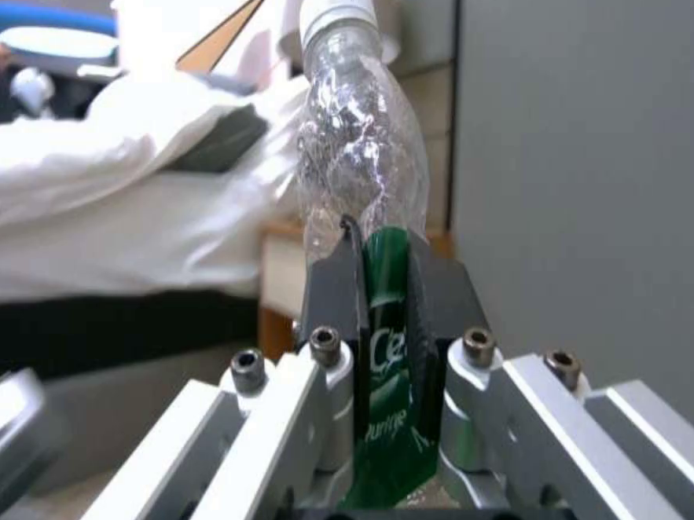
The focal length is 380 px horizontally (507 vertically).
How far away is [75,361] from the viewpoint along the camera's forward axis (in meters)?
0.84

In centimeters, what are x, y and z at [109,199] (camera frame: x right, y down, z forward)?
(-51.5, -9.8, 83.3)

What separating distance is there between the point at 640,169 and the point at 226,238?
34.83 inches

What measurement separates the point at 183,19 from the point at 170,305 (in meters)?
2.08

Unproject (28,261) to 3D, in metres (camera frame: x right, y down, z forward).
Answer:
(-0.628, 0.003, 0.756)

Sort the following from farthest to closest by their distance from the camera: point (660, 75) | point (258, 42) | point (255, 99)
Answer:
point (258, 42)
point (255, 99)
point (660, 75)

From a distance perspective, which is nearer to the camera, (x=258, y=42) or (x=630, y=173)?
(x=630, y=173)

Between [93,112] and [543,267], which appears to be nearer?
[543,267]

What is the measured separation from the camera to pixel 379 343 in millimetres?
119

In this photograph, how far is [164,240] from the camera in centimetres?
92.3

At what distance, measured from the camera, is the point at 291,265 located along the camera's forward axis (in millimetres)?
930

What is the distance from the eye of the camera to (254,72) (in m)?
1.56

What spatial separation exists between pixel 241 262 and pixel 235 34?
42.44 inches

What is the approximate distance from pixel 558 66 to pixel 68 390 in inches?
43.99

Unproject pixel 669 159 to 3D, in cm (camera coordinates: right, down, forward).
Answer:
(51.6, -12.1, 60.4)

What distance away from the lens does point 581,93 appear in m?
0.70

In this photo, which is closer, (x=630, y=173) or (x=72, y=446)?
(x=630, y=173)

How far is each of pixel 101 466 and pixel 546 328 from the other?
0.99 metres

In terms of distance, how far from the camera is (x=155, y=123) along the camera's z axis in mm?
899

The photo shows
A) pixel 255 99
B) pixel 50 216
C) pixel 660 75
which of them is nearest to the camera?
pixel 660 75

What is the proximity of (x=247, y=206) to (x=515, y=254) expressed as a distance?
0.67 metres

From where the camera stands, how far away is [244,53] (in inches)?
63.93

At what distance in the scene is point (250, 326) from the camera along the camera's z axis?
110.5cm
